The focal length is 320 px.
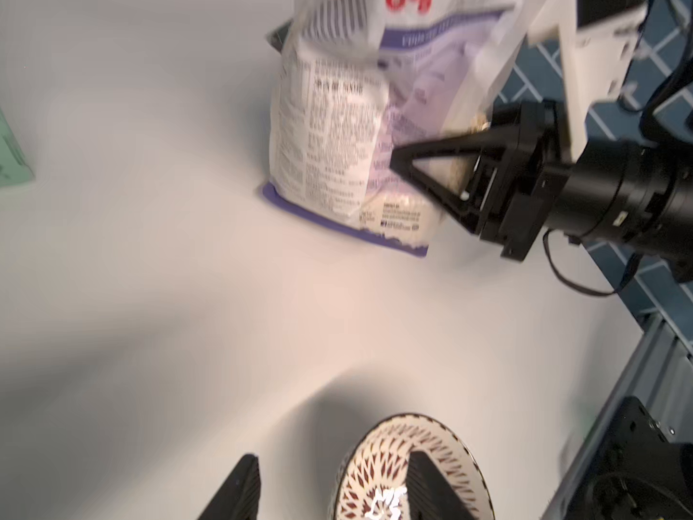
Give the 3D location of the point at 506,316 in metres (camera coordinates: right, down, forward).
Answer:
(0.184, 0.062, 0.379)

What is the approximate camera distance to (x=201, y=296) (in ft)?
0.778

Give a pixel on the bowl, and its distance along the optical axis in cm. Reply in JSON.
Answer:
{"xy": [375, 490], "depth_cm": 23.0}

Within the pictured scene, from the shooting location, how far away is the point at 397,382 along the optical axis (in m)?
0.281

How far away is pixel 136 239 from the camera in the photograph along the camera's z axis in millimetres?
234

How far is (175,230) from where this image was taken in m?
0.249

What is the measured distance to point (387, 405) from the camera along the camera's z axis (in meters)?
0.268

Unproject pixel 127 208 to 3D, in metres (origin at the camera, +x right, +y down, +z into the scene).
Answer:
(-0.166, -0.036, 0.240)

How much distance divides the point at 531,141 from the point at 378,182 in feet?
0.309

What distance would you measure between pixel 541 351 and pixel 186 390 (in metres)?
0.375

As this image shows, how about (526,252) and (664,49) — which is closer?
(526,252)

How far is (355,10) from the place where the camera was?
16.4 cm

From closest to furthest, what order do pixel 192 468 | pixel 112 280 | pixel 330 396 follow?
pixel 192 468 → pixel 112 280 → pixel 330 396

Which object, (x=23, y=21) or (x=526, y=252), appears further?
(x=23, y=21)

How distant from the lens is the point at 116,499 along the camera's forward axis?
0.171 meters

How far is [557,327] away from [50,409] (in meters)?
0.492

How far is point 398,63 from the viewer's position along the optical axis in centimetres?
17.8

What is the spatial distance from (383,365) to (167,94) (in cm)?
30.2
